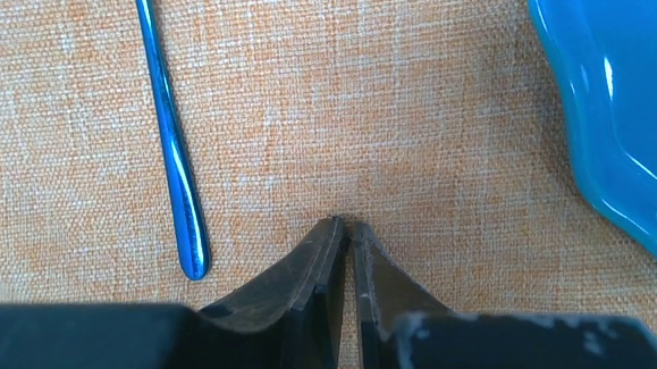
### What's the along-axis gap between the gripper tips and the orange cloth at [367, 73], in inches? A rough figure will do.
About 1 in.

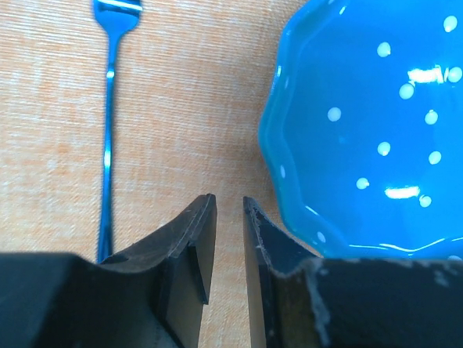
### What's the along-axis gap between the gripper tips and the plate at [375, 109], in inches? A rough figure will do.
About 2 in.

